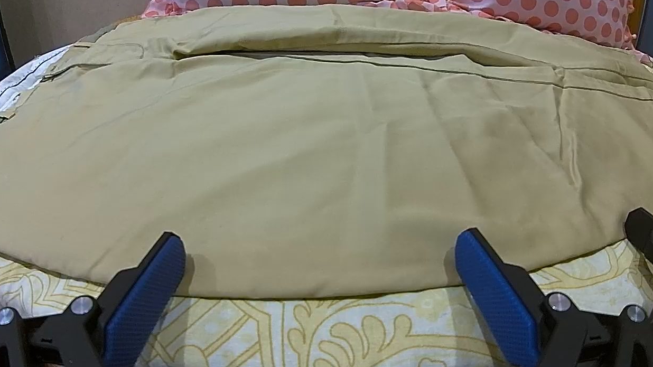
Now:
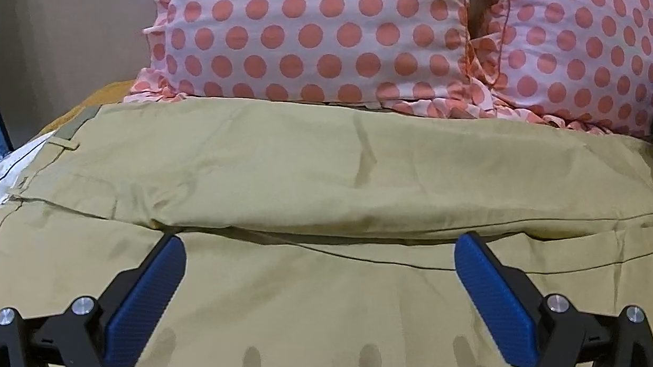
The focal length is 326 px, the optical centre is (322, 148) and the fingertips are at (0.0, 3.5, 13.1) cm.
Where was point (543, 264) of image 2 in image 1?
[485, 73]
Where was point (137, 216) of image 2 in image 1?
[161, 54]
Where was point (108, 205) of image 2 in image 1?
[136, 54]
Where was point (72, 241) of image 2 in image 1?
[106, 75]
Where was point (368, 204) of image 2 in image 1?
[337, 27]
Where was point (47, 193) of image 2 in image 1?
[80, 61]
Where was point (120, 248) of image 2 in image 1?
[146, 71]
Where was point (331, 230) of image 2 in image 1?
[311, 42]
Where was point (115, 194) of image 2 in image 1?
[142, 48]
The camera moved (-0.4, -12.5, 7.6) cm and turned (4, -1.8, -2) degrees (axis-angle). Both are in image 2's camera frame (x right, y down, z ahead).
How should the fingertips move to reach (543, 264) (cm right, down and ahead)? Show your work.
Match in image 1: (485, 73)
Lens distortion: too large to triangulate
Depth by eye ≈ 17.7 cm
Right of the camera ≈ 15.4 cm
Down from the camera ≈ 8.1 cm
Offset = (right, down, depth) - fingertips = (15.4, 8.1, 17.7) - (0.0, 3.5, 13.1) = (15.4, 4.6, 4.6) cm
Between the fingers? no
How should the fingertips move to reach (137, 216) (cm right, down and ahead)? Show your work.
Match in image 1: (161, 54)
Lens distortion: too large to triangulate
Depth by eye ≈ 20.9 cm
Right of the camera ≈ -13.6 cm
Down from the camera ≈ 5.0 cm
Offset = (right, down, depth) - fingertips = (-13.6, 5.0, 20.9) - (0.0, 3.5, 13.1) = (-13.6, 1.5, 7.8) cm
Between the fingers? no
